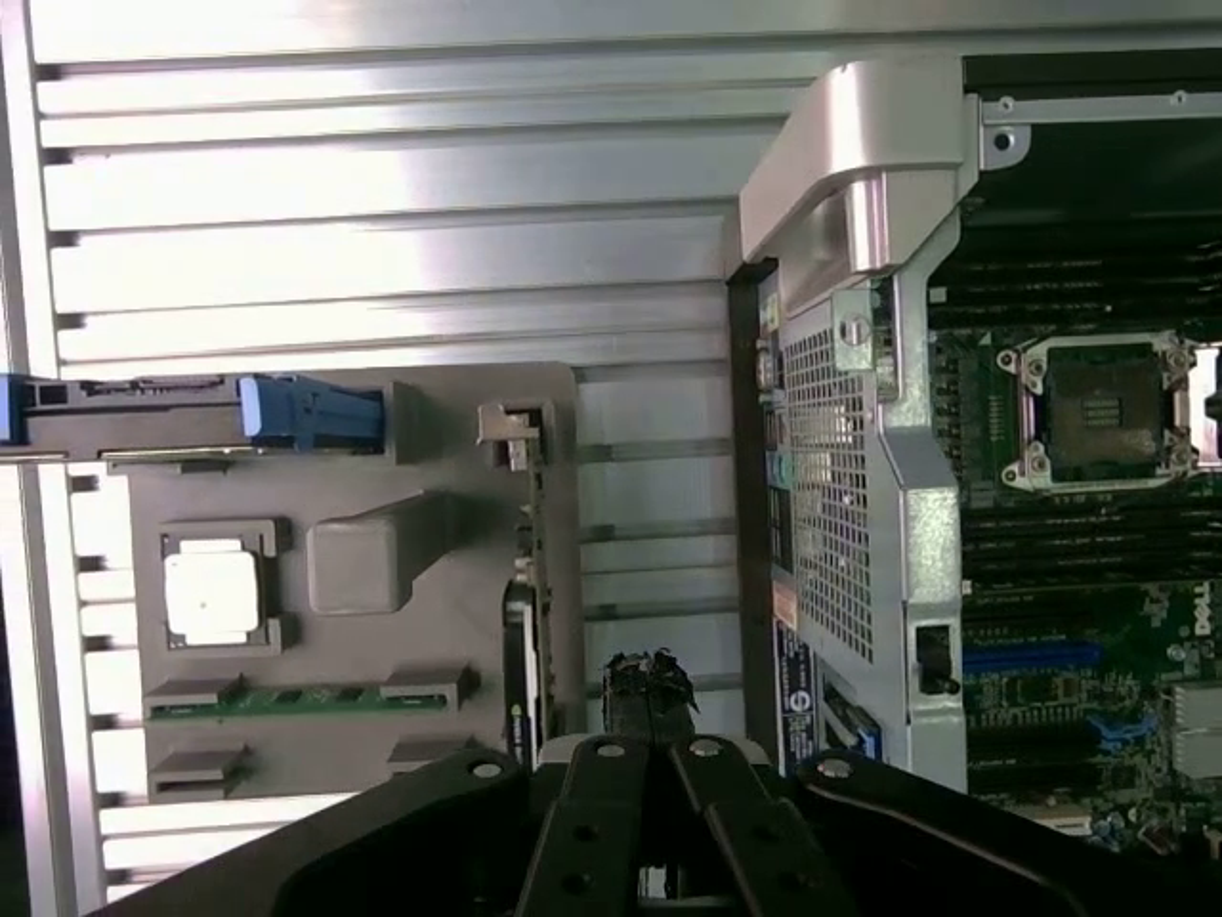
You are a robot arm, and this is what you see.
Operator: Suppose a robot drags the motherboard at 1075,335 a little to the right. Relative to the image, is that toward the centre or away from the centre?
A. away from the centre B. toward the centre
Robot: A
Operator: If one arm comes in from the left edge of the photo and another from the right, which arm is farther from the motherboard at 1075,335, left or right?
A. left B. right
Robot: A
